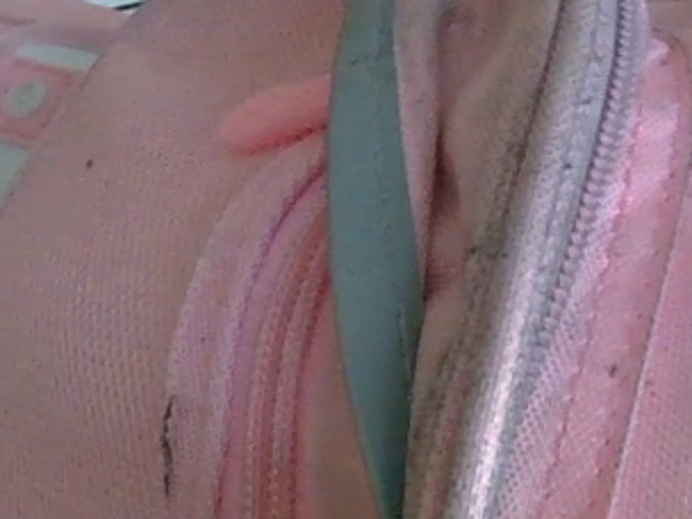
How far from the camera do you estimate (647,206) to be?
0.388ft

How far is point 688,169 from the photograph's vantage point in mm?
122

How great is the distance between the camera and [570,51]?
4.01 inches

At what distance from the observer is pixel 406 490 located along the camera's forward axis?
85 millimetres

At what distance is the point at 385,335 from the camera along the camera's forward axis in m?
0.10

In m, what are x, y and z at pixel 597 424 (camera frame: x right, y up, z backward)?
(0.029, -0.019, -0.102)

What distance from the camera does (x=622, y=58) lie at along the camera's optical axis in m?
0.10

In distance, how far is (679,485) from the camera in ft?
0.32

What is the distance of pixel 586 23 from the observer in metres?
0.10

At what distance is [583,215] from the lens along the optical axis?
0.10m
